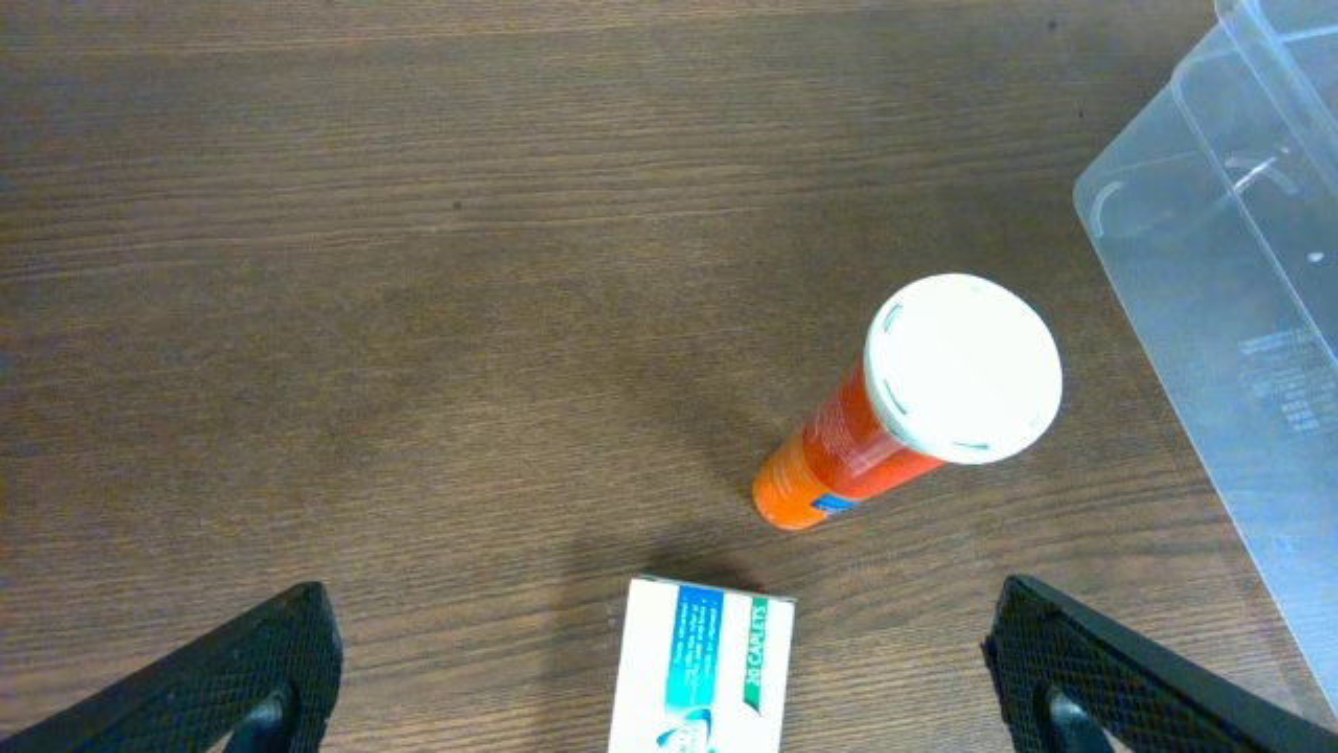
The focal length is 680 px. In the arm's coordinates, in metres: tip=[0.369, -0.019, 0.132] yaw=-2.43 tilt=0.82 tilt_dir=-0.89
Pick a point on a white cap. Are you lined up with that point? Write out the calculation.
White cap: at (964, 375)
Going straight down, the gripper lands at: (653, 626)
Gap right in the image ≈ 0.052 m
Gap up in the image ≈ 0.040 m
Image right, in the arm's axes = (cos(yaw), sin(yaw)) = (cos(-2.43), sin(-2.43)) = (-0.757, -0.653)
Image up, in the arm's axes = (-sin(yaw), cos(yaw)) = (0.653, -0.757)
Move = gap right · image right + gap up · image up = 0.052 · (-0.757, -0.653) + 0.040 · (0.653, -0.757) = (-0.013, -0.064) m
Target = tip + move = (0.369, -0.019) + (-0.013, -0.064) = (0.356, -0.083) m
Length of the move = √((-0.013)² + (-0.064)²) = 0.065 m
Lined up (within 0.02 m)? 0.065 ≥ 0.02, so no
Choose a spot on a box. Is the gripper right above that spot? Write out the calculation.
Box: at (703, 668)
Going straight down, the gripper lands at: (653, 626)
Gap right in the image ≈ 0.015 m
Gap up in the image ≈ -0.012 m
Image right, in the arm's axes = (cos(yaw), sin(yaw)) = (cos(-2.43), sin(-2.43)) = (-0.757, -0.653)
Image up, in the arm's axes = (-sin(yaw), cos(yaw)) = (0.653, -0.757)
Move = gap right · image right + gap up · image up = 0.015 · (-0.757, -0.653) + (-0.012) · (0.653, -0.757) = (-0.019, -0.001) m
Target = tip + move = (0.369, -0.019) + (-0.019, -0.001) = (0.350, -0.020) m
Length of the move = √((-0.019)² + (-0.001)²) = 0.019 m
Lined up (within 0.02 m)? 0.019 < 0.02, so yes
